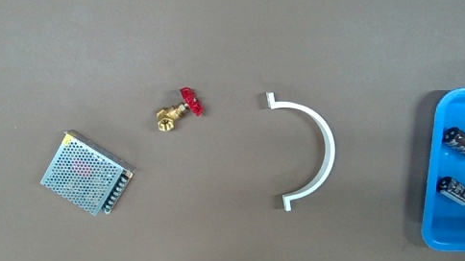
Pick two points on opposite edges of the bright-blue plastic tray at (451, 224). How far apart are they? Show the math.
Real size ≈ 26.0 cm
Edge pixels: (452, 91), (452, 250)
Size in pixels = 250 - 91 = 159 px
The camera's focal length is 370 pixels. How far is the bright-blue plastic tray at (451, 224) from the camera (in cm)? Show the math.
Depth = focal length × real size / size in pixels = 370 × 26.0 / 159 = 60.5 cm
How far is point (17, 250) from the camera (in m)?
0.685
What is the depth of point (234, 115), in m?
0.617
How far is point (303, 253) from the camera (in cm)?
65.3
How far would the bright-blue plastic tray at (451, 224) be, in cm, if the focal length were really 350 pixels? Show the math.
Depth = focal length × real size / size in pixels = 350 × 26.0 / 159 = 57.2 cm
